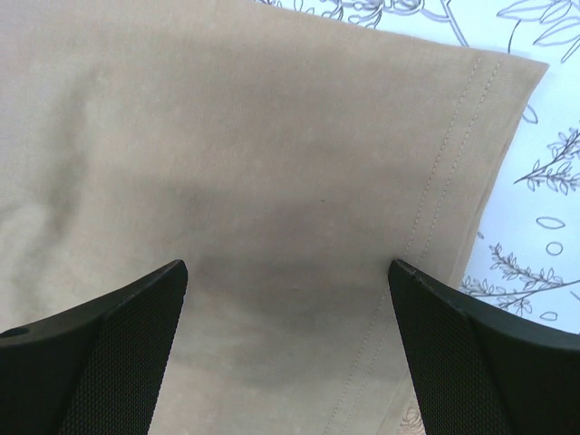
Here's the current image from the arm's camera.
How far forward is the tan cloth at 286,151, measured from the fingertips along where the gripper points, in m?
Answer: Close to 0.036m.
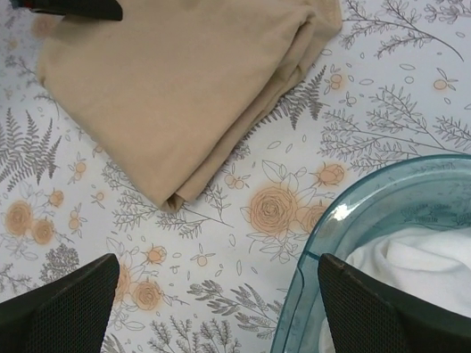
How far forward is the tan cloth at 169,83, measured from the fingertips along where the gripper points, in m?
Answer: Close to 0.214m.
